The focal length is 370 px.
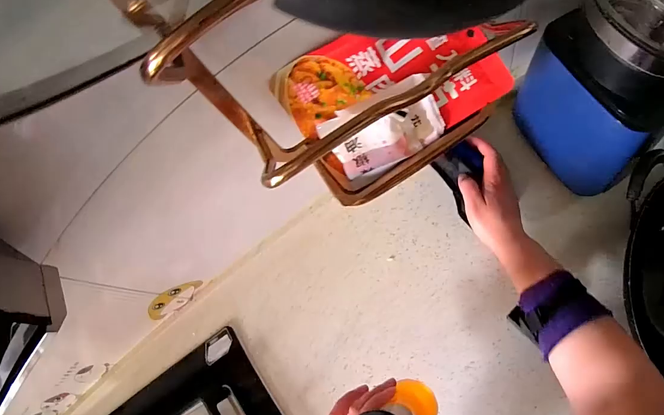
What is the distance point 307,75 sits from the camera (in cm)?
29.9

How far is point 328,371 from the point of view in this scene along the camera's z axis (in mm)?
495

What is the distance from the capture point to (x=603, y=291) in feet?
1.27

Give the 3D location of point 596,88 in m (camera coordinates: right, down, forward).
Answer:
(0.264, -0.130, 0.294)

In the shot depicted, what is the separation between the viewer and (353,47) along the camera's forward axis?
11.17 inches

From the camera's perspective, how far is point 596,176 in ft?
1.24

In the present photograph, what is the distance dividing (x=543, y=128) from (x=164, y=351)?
0.69 m

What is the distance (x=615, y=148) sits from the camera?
12.39 inches

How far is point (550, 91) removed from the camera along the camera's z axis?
0.35 meters

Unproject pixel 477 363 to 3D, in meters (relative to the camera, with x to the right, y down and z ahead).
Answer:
(0.187, 0.208, 0.432)

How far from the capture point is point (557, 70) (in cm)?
32.8

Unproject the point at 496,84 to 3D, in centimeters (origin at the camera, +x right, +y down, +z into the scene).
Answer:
(14.0, -11.1, 29.0)

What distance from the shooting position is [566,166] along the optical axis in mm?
418
